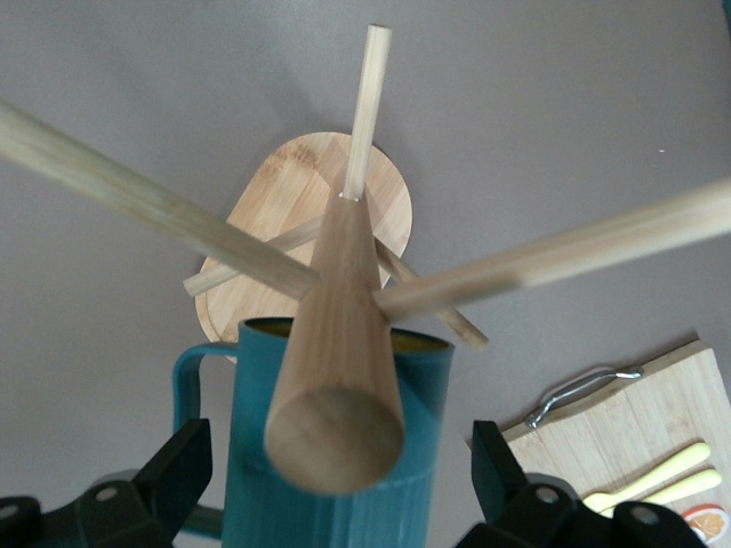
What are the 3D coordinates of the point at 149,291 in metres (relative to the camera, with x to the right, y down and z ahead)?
(-0.187, 0.011, 0.374)

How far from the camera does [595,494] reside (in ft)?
1.484

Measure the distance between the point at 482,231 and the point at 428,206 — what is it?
1.99 inches

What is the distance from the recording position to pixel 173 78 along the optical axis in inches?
12.41

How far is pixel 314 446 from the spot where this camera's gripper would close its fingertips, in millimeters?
95

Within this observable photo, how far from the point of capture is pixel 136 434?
16.77 inches

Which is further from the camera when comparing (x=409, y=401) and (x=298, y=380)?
(x=409, y=401)

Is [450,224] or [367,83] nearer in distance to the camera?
[367,83]

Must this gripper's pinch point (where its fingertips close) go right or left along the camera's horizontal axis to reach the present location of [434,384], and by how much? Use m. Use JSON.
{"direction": "right", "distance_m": 0.030}

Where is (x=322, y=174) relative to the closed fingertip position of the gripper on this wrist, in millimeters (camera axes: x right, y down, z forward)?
(-25, -141, 169)

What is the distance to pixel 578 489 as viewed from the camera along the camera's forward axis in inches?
17.77

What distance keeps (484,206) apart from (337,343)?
0.299 metres

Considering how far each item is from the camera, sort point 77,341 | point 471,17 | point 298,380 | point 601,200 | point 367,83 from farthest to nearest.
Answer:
point 77,341 > point 601,200 > point 471,17 > point 367,83 > point 298,380

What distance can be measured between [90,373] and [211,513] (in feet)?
0.856

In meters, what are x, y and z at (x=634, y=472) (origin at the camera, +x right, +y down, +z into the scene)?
(0.269, 0.196, 0.445)

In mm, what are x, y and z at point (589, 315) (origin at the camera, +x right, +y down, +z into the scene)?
(200, 33, 398)

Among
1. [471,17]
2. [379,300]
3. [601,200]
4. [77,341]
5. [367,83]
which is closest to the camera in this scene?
[379,300]

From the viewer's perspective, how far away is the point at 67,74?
312 mm

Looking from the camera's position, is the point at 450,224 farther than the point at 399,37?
Yes

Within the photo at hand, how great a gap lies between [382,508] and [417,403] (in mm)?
30

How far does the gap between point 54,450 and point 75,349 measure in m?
0.121

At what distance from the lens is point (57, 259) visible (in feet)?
1.183

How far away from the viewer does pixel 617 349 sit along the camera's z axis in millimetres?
412

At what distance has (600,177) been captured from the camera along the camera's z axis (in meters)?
0.353

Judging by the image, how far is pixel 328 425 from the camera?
74 millimetres

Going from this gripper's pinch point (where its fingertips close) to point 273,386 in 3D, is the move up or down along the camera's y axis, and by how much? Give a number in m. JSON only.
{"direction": "up", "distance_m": 0.035}

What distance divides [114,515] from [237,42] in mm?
306
